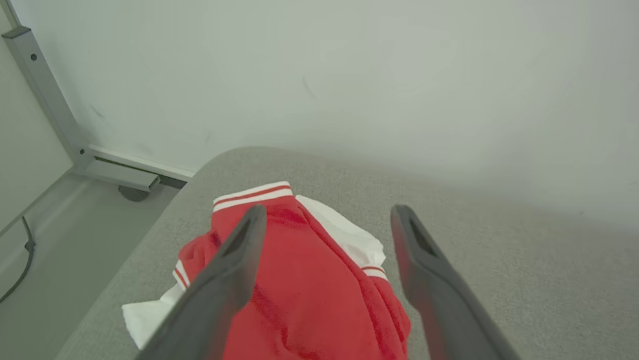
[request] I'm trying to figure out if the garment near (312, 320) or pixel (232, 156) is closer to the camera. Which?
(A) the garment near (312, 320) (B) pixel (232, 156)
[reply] A
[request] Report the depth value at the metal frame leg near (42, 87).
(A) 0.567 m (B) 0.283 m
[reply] A
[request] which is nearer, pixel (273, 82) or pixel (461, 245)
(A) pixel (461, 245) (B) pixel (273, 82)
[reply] A
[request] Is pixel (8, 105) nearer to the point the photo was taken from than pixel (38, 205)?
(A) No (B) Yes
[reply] B
